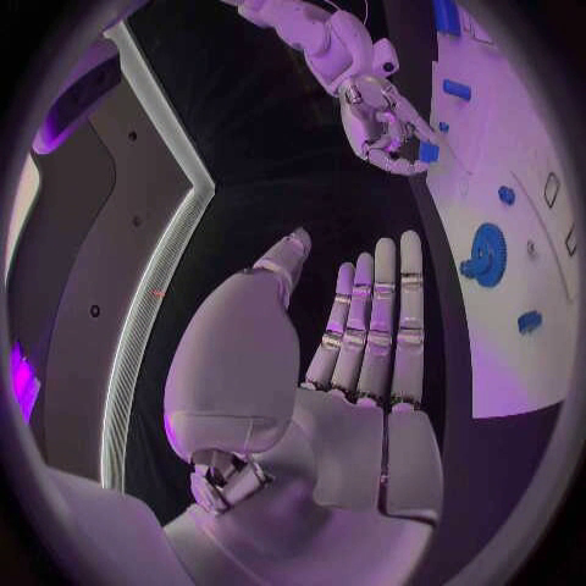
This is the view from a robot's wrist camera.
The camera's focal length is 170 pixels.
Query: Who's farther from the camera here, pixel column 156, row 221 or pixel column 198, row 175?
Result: pixel column 198, row 175
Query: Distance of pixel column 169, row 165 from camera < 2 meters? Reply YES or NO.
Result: YES
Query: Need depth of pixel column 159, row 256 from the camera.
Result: 1.020 meters
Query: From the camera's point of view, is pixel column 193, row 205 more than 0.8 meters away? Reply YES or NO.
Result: YES
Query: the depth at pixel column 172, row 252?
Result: 1.120 meters
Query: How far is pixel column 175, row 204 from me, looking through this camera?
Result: 1.048 meters
